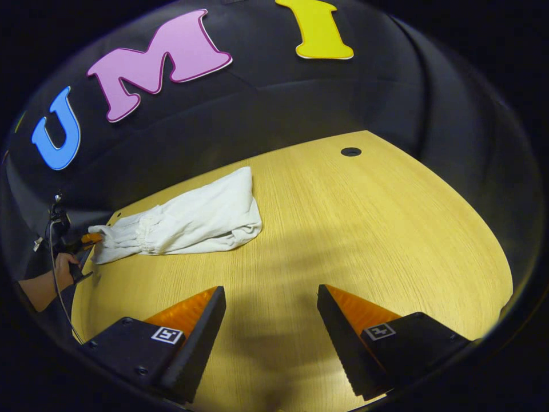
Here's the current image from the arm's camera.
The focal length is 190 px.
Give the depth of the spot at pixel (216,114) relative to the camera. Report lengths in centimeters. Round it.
40 centimeters
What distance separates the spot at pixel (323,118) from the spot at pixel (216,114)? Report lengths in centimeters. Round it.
30 centimeters
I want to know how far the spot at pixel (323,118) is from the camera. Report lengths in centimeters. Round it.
47 centimeters
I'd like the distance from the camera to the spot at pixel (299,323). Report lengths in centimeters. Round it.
17 centimeters
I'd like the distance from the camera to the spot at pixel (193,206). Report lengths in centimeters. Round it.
34 centimeters
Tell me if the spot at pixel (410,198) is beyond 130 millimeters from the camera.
Yes
